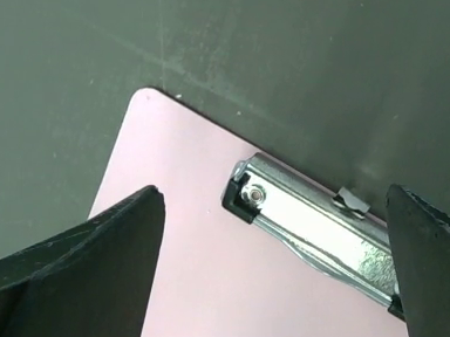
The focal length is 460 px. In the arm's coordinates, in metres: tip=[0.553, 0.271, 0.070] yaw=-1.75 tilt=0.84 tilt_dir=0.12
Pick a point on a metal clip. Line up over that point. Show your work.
Metal clip: pixel (331, 229)
Going straight down, the gripper lands at: (310, 173)
Gap right in the picture ≈ 0.010 m
Gap up in the picture ≈ -0.023 m
Picture right, in the arm's axes = (cos(yaw), sin(yaw)) = (cos(-1.75), sin(-1.75)) = (-0.178, -0.984)
Picture up, in the arm's axes = (-sin(yaw), cos(yaw)) = (0.984, -0.178)
Move = gap right × picture right + gap up × picture up = 0.010 × (-0.178, -0.984) + (-0.023) × (0.984, -0.178) = (-0.024, -0.006) m
New position = tip + move = (0.553, 0.271) + (-0.024, -0.006) = (0.529, 0.265) m
Distance to move = √((-0.024)² + (-0.006)²) = 0.025 m
Lined up to begin with (within 0.02 m)? 0.025 ≥ 0.02, so no
